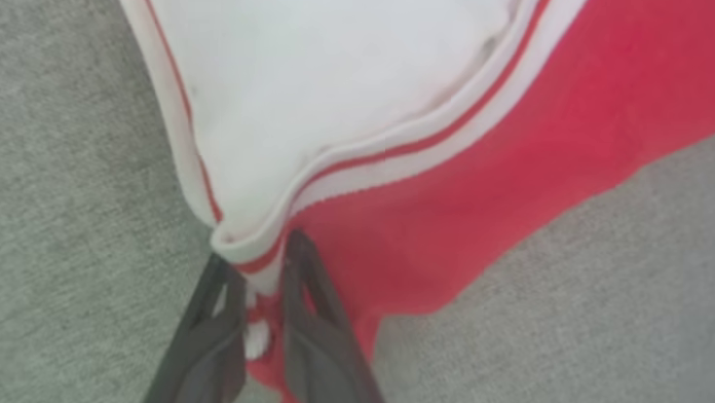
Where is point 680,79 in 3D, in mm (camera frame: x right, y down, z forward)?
(82, -31, 139)

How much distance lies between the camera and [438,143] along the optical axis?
0.117m

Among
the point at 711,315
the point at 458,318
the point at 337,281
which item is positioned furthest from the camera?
the point at 711,315

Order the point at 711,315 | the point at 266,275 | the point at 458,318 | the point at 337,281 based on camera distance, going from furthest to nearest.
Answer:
the point at 711,315 > the point at 458,318 > the point at 337,281 > the point at 266,275

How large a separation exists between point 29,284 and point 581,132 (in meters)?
0.135

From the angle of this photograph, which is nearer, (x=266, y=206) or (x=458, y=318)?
(x=266, y=206)

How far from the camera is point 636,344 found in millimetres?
157

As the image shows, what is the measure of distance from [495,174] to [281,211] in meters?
0.054

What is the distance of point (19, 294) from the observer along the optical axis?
0.334 feet

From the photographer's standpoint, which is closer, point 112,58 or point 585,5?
point 112,58

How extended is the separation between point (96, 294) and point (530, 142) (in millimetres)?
108

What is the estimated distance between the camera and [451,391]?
14.1 centimetres

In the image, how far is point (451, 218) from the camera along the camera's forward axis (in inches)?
4.94

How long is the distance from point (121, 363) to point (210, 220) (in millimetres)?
42

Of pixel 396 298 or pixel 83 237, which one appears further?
pixel 396 298

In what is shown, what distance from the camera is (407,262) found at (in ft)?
0.408

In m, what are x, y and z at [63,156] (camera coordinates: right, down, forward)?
(-0.064, -0.010, 0.102)

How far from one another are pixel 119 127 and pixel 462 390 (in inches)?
4.44

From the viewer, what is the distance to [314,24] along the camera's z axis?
0.110m

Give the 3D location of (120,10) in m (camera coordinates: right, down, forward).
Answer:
(-0.051, -0.041, 0.103)

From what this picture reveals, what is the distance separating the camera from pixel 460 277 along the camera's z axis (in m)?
0.131

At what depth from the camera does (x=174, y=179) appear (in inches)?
4.29

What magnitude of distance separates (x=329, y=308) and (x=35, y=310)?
0.070 meters
